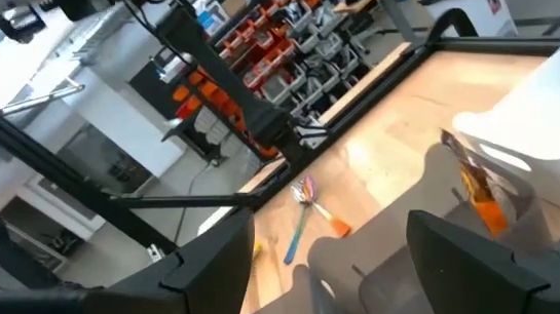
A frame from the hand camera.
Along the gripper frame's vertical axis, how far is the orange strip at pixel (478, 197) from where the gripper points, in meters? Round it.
down by 0.05m
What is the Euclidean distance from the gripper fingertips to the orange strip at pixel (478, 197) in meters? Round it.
0.19m
